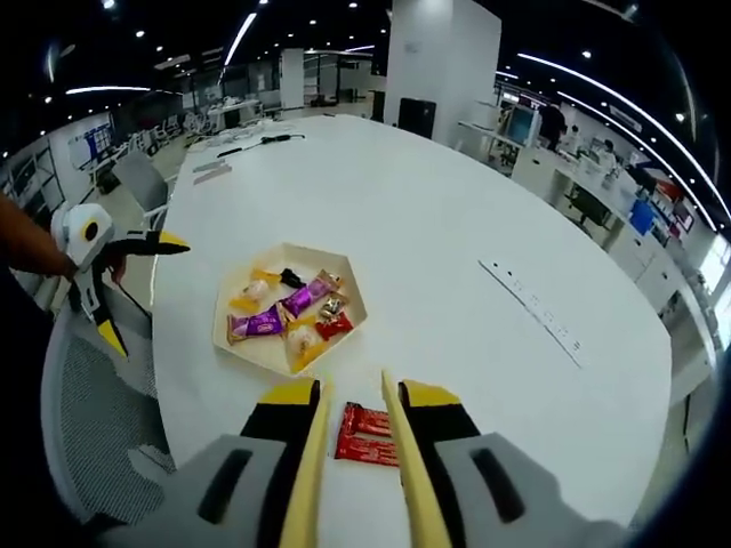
Q: I'd like to know which is nearer the camera: point [207, 145] or point [446, 311].
A: point [446, 311]
Q: Point [529, 128] — depth (centimeters)?
A: 146.2
Q: Find the distance between the table at pixel [480, 228] and the camera. Report lengths in centimeters.
A: 50.6
